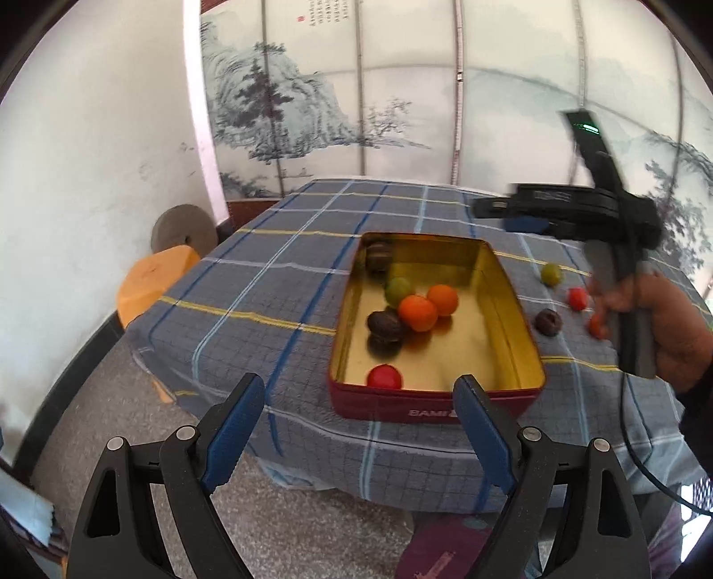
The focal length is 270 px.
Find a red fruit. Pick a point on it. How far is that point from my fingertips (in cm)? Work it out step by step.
Where the fingertips would meet: at (356, 373), depth ≈ 13.1 cm
Red fruit: at (384, 377), depth ≈ 21.6 cm
Ahead = object depth - fingertip depth = 21.6 - 13.1 = 8.5 cm
Right of the fingertips ≈ 2.2 cm
Down from the fingertips ≈ 2.6 cm
Straight-line distance = √(ahead² + right² + down²) = √(8.5² + 2.2² + 2.6²) = 9.2 cm
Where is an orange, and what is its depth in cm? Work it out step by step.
Position in the image: (417, 310)
Opposite edges: (403, 299), (433, 326)
Apparent size = √((433 - 403)² + (326 - 299)²) = 40 px
Physical size ≈ 4.0 cm
Distance = focal length × physical size / apparent size = 270 × 4.0 / 40 = 27.0 cm
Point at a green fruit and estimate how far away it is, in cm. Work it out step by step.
Position in the image: (399, 288)
Opposite edges: (386, 300), (408, 280)
Apparent size = √((408 - 386)² + (300 - 280)²) = 30 px
Physical size ≈ 3.3 cm
Distance = focal length × physical size / apparent size = 270 × 3.3 / 30 = 29.7 cm
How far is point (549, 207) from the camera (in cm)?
14.6
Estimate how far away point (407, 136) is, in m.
1.005
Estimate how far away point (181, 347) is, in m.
0.279
